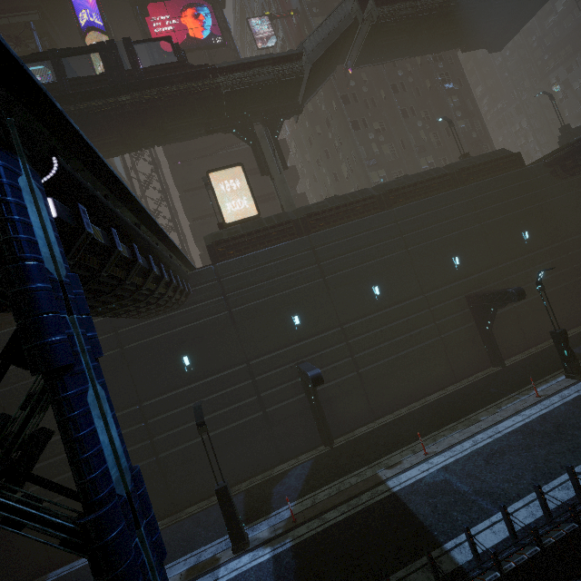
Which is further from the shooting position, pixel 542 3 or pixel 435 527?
pixel 542 3

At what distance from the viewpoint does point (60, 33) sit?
32094 mm

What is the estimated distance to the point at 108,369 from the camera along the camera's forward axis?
15.5 metres

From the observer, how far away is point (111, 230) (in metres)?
6.50

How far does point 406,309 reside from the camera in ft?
60.4

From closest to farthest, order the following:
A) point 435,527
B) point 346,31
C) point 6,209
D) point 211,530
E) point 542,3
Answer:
point 6,209 → point 435,527 → point 211,530 → point 346,31 → point 542,3

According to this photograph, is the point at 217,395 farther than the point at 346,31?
No

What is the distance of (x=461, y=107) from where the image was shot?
32906 mm

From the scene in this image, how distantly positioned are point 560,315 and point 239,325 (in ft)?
73.2

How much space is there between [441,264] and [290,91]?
54.7 feet

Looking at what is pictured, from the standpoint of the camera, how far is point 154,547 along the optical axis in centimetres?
402

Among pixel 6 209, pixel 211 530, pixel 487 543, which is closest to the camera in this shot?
pixel 6 209

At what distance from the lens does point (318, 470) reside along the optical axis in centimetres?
1448

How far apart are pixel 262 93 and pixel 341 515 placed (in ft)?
82.1

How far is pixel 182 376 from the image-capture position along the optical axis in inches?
632

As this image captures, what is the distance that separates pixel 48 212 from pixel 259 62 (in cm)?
2038

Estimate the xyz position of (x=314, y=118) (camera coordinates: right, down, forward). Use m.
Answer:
(2.88, -20.60, 34.78)

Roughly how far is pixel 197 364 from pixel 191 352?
750mm

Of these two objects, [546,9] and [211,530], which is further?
[546,9]

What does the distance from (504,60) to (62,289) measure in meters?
80.5

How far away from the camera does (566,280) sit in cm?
2064

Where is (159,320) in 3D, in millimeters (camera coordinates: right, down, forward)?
(-7225, 1625, 16000)

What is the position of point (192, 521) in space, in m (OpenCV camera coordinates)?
(-4.75, 11.15, 14.02)
